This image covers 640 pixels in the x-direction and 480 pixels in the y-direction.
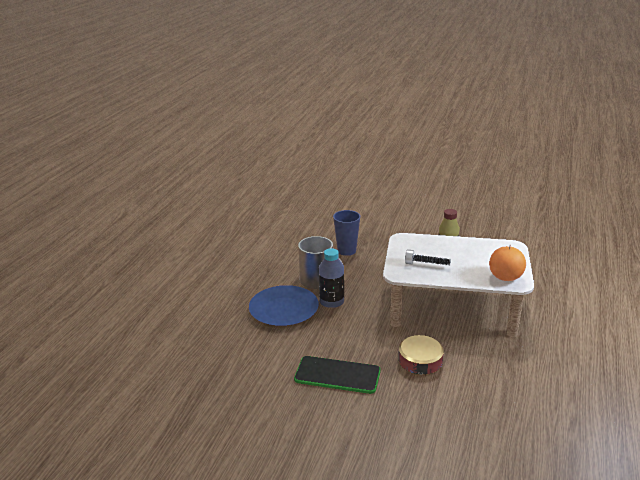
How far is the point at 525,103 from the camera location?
8.707 ft

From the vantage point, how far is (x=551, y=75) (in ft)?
9.765

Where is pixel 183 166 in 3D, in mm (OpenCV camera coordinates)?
(-438, -236, 2180)

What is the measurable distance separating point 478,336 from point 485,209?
58.1 centimetres

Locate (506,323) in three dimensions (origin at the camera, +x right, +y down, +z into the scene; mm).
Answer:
(390, 174, 1421)

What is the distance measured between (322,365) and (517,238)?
701 mm

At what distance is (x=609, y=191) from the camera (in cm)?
195.8

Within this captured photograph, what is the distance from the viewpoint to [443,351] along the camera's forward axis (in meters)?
1.296

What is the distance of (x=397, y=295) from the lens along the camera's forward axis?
1.380 meters

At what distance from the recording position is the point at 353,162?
7.152 ft

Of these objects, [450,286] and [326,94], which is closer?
[450,286]

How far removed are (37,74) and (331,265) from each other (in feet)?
7.633

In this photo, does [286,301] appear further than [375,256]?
No

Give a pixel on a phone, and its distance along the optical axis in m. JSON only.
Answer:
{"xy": [338, 374], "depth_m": 1.280}

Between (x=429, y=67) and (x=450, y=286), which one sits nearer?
(x=450, y=286)

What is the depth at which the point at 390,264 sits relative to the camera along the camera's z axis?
1.412 m

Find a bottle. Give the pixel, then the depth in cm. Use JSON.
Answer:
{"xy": [331, 280], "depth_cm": 144.8}

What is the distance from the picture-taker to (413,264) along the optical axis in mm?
1410

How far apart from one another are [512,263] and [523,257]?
3.1 cm
